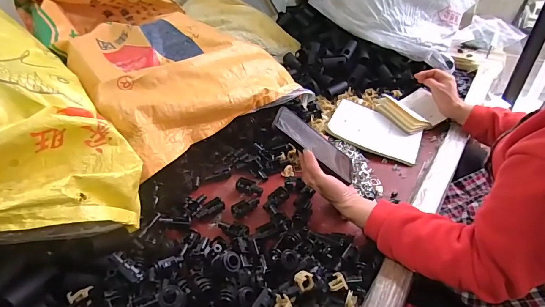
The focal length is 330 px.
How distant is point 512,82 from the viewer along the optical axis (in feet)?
4.800

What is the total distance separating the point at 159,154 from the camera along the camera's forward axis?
0.570 metres

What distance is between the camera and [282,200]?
24.14 inches

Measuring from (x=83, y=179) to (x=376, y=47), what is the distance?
0.771 meters

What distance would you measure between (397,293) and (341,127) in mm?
383

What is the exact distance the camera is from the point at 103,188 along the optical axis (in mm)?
428

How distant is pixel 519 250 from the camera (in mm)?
372

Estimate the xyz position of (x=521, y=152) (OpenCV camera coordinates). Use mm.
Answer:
(274, -1, 366)

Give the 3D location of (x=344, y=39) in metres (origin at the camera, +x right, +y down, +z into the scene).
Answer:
(0.199, -0.315, 0.919)

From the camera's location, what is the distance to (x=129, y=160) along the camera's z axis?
480mm

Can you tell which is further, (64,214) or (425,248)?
(425,248)

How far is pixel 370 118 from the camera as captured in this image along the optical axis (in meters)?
0.789

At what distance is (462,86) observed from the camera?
911mm

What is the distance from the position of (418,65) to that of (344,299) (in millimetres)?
732

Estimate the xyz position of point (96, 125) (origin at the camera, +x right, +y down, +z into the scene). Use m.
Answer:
(-0.241, -0.038, 0.453)

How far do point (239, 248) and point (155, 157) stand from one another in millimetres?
206

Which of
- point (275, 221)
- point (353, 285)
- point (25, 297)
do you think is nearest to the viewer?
point (25, 297)

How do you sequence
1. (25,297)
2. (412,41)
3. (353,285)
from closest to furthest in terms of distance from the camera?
(25,297), (353,285), (412,41)

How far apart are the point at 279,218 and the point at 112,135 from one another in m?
0.292

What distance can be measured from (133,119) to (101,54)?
22.3 centimetres

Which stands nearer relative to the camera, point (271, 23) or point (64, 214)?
point (64, 214)

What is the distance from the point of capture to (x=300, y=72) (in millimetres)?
897
